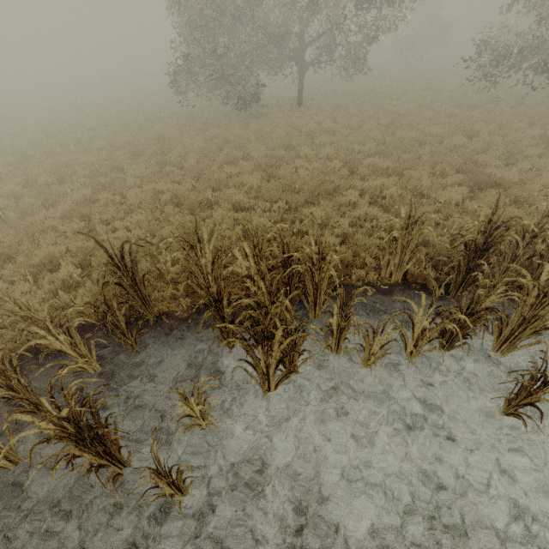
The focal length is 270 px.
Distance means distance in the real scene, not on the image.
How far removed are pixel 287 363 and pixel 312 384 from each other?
68cm

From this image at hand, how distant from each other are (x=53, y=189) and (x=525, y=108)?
21598mm

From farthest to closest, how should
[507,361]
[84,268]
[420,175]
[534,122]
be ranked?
[534,122]
[420,175]
[84,268]
[507,361]

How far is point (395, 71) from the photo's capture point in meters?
32.5

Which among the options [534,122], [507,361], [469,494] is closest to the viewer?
[469,494]

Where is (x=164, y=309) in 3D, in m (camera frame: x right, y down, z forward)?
(-2.18, 0.69, 5.42)

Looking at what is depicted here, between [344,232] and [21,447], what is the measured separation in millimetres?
6921

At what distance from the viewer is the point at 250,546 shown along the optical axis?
2.92m

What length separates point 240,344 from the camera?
3197 mm

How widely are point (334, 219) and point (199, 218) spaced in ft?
12.8

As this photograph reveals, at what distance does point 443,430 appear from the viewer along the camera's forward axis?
365 cm

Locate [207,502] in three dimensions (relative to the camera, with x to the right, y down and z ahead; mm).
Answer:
(-790, 2672, 3221)

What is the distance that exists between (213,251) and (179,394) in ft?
12.2

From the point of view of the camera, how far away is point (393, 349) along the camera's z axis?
4.55m

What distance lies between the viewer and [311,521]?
10.00ft

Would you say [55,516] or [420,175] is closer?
[55,516]

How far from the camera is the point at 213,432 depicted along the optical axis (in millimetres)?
3771

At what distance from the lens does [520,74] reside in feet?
80.7

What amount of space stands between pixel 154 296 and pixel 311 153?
852 centimetres

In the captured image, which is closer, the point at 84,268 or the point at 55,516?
the point at 55,516

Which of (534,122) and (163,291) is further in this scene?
(534,122)

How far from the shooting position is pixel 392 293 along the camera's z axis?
5410mm
